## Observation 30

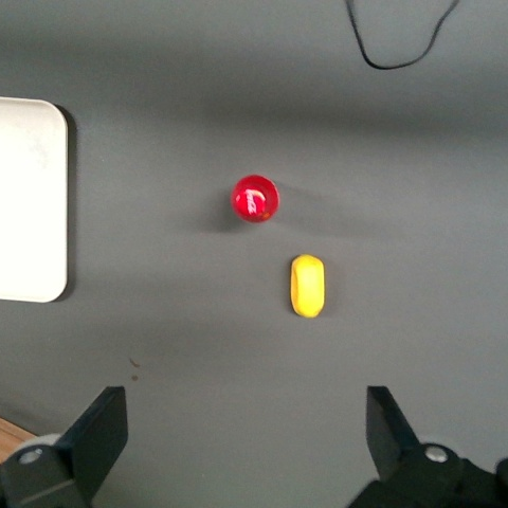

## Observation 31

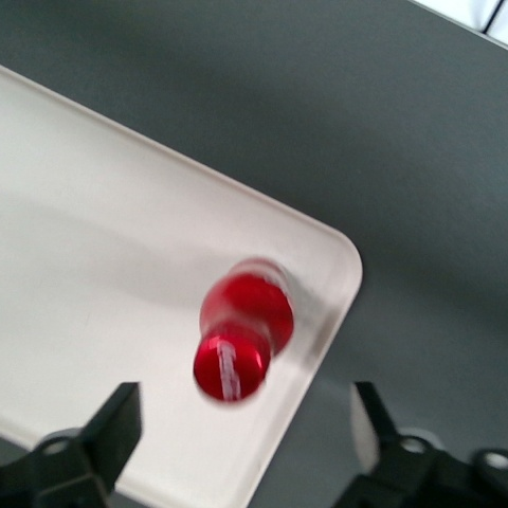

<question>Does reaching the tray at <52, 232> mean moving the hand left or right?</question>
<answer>Left.</answer>
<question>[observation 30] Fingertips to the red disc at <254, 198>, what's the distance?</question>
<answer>23.1 cm.</answer>
